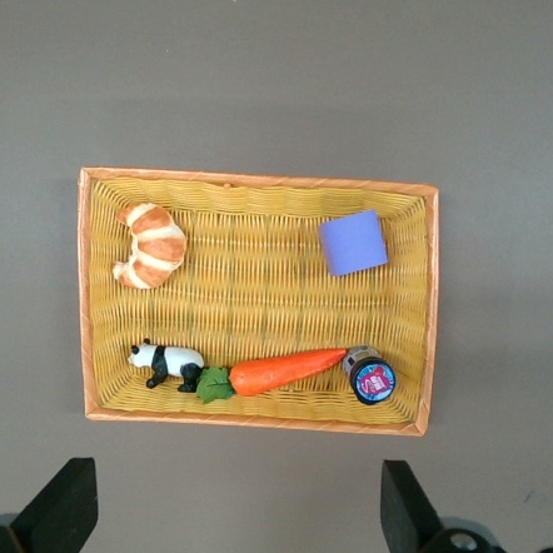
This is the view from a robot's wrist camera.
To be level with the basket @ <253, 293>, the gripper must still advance 44 cm.
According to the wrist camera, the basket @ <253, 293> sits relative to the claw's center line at 4 cm up.
